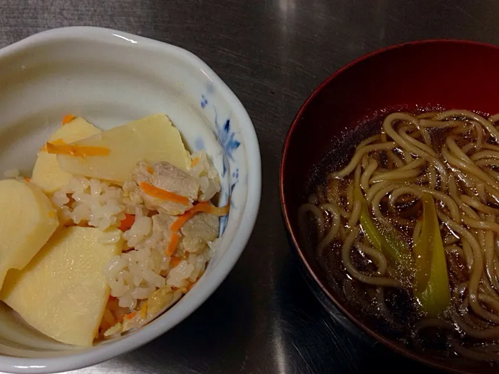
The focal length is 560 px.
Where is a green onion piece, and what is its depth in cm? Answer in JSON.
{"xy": [431, 262], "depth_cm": 20.9}
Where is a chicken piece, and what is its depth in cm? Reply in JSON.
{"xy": [166, 183], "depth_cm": 19.4}
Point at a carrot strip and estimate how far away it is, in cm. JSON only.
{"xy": [77, 150], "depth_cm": 20.0}
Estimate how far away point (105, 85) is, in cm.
21.8
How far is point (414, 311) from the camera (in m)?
0.204
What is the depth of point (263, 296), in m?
0.236
